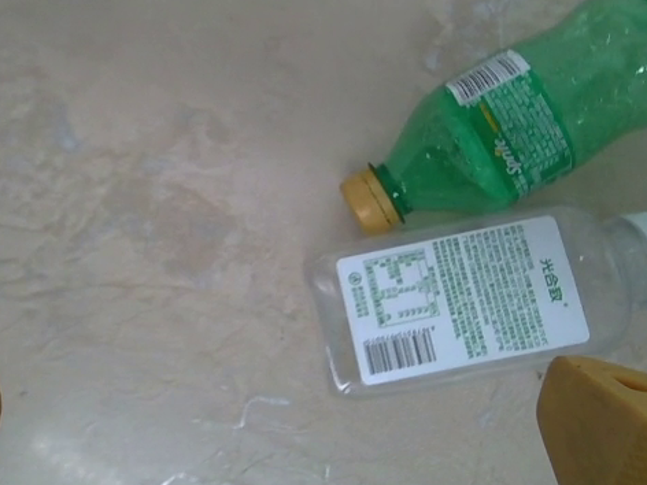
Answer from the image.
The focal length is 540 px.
If a banner gradually covered the image from the top down, which of the green bottle at column 542, row 108 or the plastic bottles at column 446, row 307 would be hidden first?
Answer: The green bottle.
If I flick the green bottle at column 542, row 108 sideways toward whichever left-or-right border of the image is farthest, does it go right or left?
Answer: Left.
